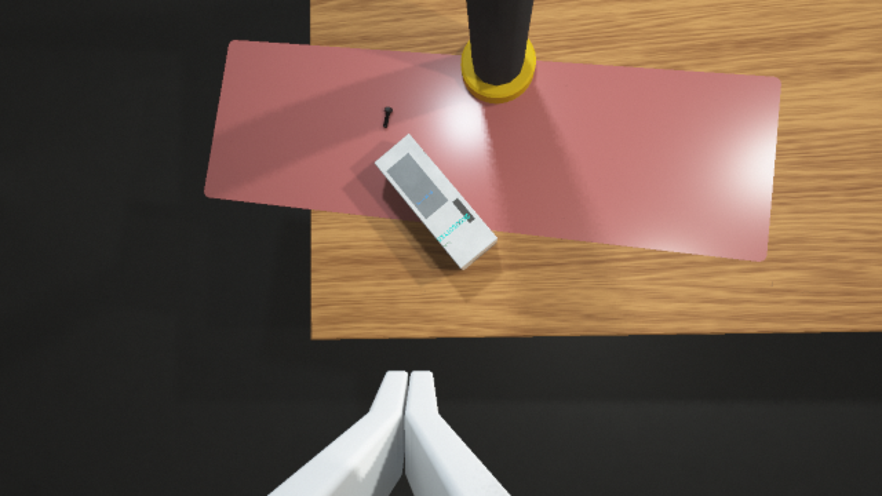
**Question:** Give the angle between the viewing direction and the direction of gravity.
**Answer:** Around 8 degrees

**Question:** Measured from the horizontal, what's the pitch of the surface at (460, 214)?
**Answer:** Around 0 degrees

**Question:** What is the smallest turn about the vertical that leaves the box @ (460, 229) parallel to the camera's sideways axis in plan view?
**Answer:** Around 51 degrees

